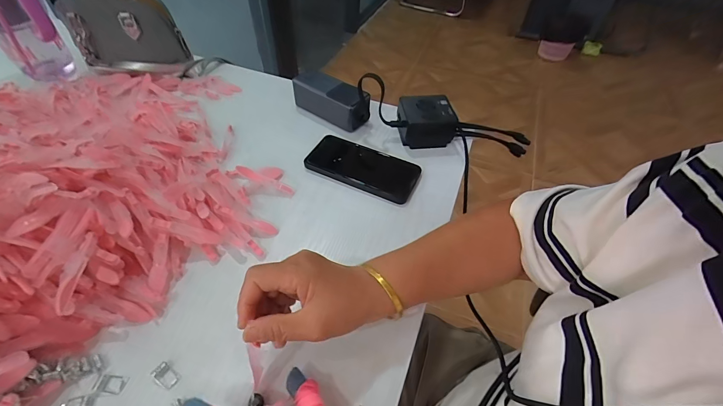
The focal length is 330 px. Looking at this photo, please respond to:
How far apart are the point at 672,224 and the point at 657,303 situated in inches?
2.06

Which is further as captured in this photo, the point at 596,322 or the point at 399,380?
the point at 399,380

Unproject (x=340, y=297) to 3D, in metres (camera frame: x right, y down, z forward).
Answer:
(-0.017, 0.076, 0.264)

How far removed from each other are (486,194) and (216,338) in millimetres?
1481

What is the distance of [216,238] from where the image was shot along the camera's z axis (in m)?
0.376

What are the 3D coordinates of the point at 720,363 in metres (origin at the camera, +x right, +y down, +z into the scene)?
(0.185, 0.083, 0.169)

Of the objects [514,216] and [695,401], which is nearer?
[695,401]

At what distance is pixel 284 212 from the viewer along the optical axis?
17.01 inches

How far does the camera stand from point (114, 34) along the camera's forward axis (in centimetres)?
54.9

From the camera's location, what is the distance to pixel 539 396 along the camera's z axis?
0.242m

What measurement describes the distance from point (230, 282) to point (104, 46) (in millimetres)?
505

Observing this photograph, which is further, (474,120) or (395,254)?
(474,120)

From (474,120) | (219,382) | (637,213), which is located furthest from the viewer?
(474,120)

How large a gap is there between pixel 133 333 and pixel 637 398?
407 millimetres

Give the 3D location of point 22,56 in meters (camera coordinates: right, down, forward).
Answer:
(-0.596, -0.258, 0.579)

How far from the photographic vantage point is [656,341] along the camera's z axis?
189mm

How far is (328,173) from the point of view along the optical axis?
46.5 cm

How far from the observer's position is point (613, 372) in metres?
0.203

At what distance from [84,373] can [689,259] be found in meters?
0.474

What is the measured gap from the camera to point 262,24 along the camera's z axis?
1491 millimetres

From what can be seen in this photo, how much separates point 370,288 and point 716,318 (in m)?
0.207

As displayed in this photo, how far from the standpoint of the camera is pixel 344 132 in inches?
21.13

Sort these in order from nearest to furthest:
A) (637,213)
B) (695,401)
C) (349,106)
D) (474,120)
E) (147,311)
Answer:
1. (695,401)
2. (637,213)
3. (147,311)
4. (349,106)
5. (474,120)
